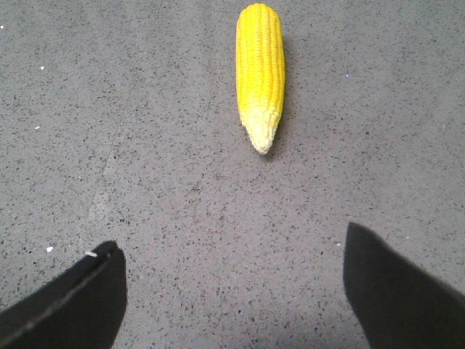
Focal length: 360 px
Q: Gripper needs to face the corn. What's the shift across and up/down?
A: Move 2.3cm right and 3.8cm up to align with the corn.
Q: Along the approach vector, what's the offset from the TCP to the corn?
A: Around 23.6cm forward.
